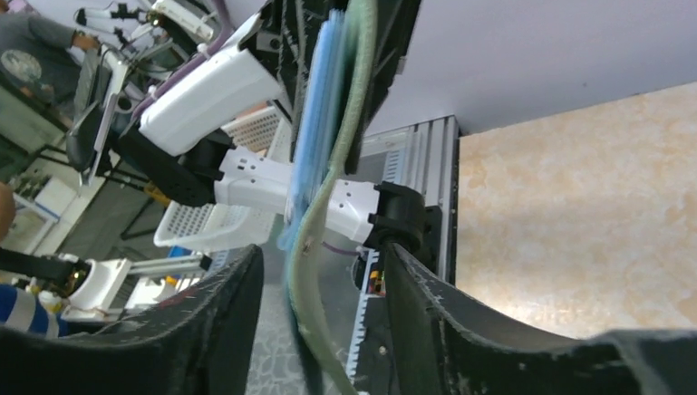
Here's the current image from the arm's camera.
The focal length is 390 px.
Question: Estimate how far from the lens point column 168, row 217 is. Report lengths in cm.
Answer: ~82.9 cm

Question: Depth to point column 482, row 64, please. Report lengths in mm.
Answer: ~653 mm

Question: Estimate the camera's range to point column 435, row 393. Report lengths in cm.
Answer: ~7.5 cm

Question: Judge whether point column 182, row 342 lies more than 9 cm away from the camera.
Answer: nope

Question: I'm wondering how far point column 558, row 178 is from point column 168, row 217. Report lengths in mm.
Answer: ~740 mm

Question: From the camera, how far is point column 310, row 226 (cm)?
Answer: ~10.2 cm

